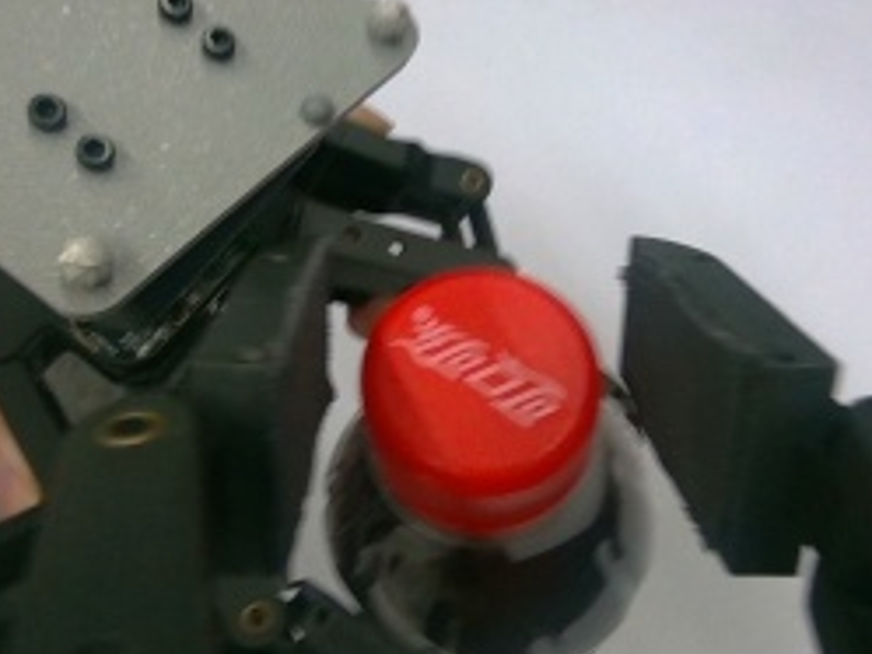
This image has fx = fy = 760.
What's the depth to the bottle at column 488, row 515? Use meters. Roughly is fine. 0.08 meters.
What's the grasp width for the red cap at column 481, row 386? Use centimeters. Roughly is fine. 3 centimeters or so.
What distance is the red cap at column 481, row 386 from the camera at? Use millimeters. 87 millimeters or so.
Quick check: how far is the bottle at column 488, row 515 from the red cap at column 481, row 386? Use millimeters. It comes to 14 millimeters.
